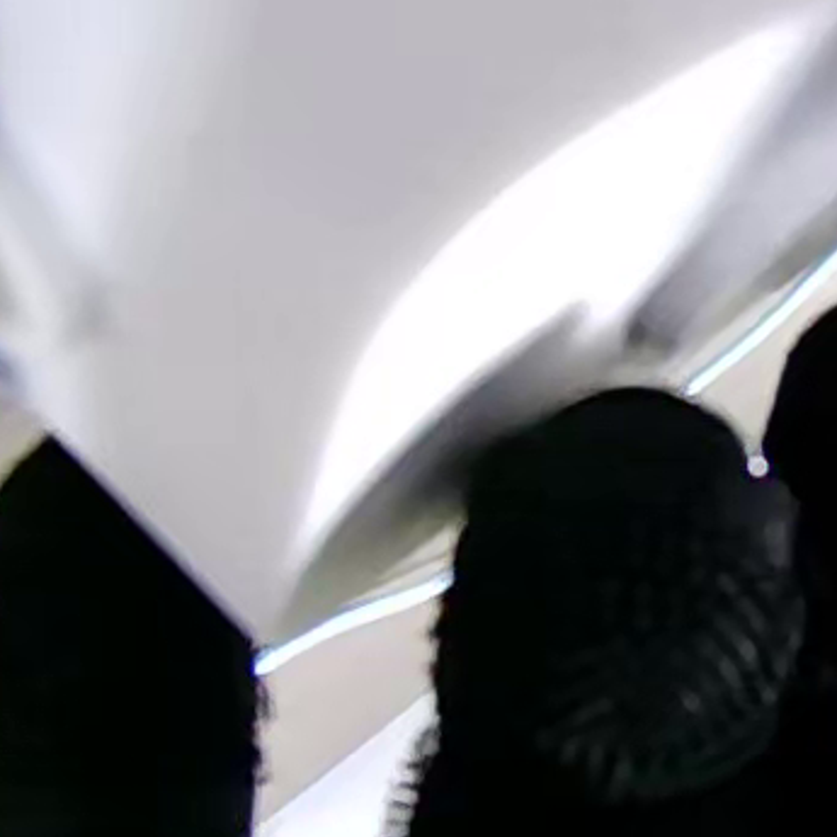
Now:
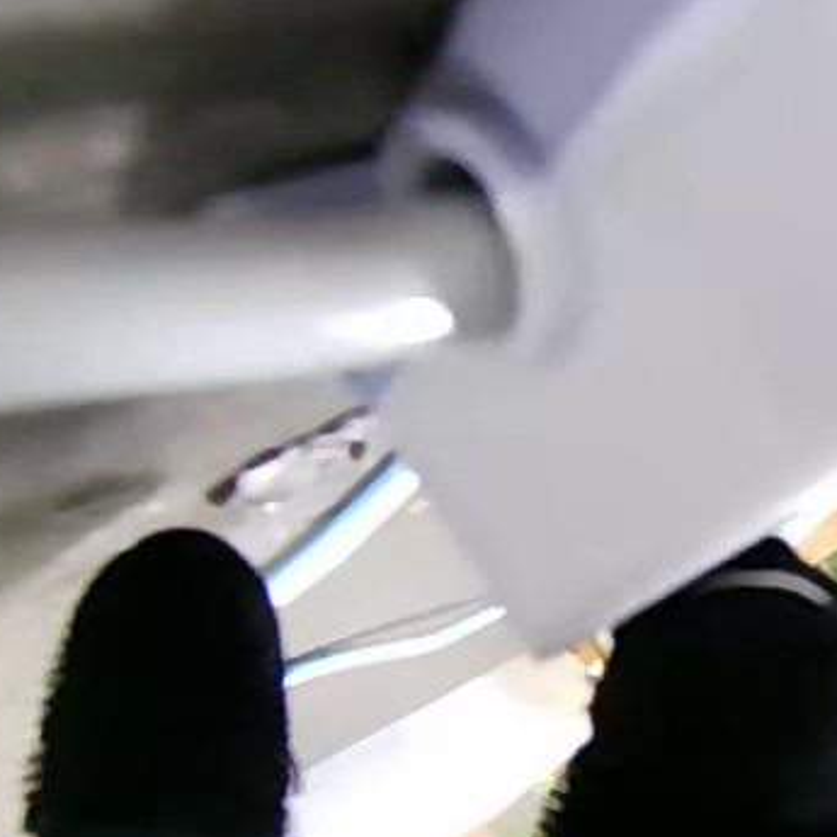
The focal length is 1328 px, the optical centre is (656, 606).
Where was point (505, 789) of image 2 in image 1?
hidden
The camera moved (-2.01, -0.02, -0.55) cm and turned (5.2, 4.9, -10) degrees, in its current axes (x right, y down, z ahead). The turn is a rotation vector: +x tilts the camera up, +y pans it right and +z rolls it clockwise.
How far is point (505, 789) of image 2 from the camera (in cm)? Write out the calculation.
In image 1: hidden, so can't triangulate
Depth: about 67.5 cm
